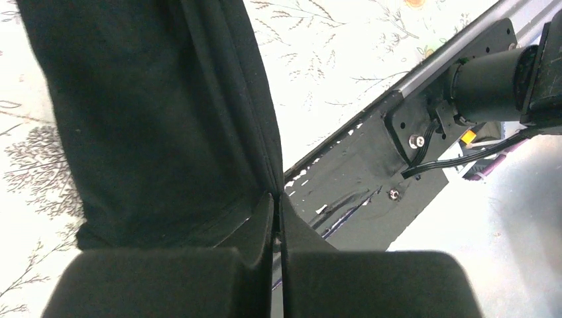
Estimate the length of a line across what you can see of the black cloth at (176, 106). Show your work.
True span ≈ 12.7 cm
Edge pixels: (60, 136), (268, 84)
Span in the image = √((268 − 60)² + (136 − 84)²) = 214 px
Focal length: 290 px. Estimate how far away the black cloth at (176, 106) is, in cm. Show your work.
Depth = focal length × true span ÷ span in the image = 290 × 12.7 ÷ 214 = 17.2 cm
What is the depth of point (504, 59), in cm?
23.6
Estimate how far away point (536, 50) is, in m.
0.225
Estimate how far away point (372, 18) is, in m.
0.247
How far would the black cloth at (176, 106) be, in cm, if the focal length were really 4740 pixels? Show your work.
Depth = focal length × true span ÷ span in the image = 4740 × 12.7 ÷ 214 = 281.3 cm
